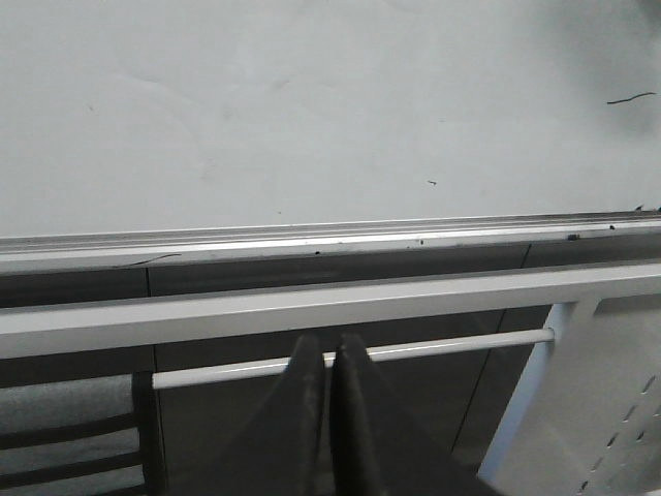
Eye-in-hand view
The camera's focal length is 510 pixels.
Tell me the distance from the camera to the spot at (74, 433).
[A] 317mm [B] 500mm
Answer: [A]
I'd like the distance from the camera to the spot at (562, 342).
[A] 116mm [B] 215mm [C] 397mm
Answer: [C]
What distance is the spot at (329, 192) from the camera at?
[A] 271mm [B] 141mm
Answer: [A]
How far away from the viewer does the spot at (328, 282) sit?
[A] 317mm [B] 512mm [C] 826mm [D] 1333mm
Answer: [A]
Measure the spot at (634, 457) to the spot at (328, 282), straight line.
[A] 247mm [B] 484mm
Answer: [B]
